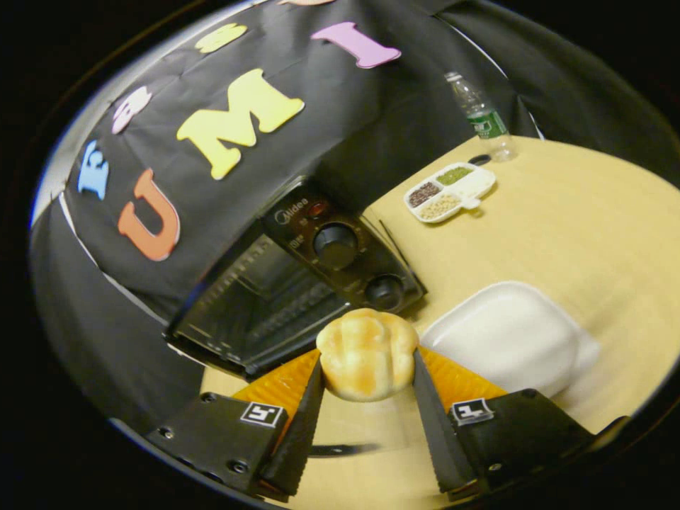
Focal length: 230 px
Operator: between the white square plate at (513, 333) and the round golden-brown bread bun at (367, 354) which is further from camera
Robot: The white square plate
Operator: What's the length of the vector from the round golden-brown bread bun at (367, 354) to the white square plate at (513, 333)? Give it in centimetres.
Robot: Around 16.2 centimetres
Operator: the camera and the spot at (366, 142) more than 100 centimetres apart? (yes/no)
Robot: No
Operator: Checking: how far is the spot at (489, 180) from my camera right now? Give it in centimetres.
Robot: Around 30.6 centimetres
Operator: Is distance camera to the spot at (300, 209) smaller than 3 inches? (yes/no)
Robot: No
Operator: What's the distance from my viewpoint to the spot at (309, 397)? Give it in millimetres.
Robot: Around 80 millimetres
